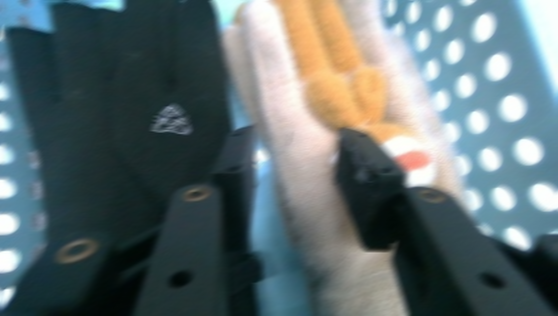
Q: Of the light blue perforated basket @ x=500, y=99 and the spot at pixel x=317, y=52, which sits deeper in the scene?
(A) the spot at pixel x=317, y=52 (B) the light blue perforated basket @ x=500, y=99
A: (A) the spot at pixel x=317, y=52
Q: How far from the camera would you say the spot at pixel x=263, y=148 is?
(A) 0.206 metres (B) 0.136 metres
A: (B) 0.136 metres
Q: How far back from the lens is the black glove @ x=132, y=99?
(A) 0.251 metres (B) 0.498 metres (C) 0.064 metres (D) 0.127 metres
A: (D) 0.127 metres
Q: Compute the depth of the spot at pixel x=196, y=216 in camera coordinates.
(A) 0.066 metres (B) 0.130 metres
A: (A) 0.066 metres
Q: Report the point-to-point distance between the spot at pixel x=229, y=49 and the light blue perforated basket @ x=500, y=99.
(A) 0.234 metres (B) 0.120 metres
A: (B) 0.120 metres
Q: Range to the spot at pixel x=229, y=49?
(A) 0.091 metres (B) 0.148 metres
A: (B) 0.148 metres
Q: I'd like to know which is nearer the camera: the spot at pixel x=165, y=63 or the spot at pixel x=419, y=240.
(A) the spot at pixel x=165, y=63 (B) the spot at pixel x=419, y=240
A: (B) the spot at pixel x=419, y=240
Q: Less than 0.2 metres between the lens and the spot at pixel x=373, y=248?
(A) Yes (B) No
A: (A) Yes
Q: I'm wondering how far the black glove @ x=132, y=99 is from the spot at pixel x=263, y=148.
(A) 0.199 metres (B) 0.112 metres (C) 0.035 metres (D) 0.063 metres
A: (D) 0.063 metres
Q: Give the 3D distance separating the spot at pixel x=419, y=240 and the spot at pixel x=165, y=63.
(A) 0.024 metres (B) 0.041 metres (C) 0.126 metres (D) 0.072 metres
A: (C) 0.126 metres
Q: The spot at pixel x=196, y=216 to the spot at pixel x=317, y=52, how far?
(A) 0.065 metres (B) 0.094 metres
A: (B) 0.094 metres
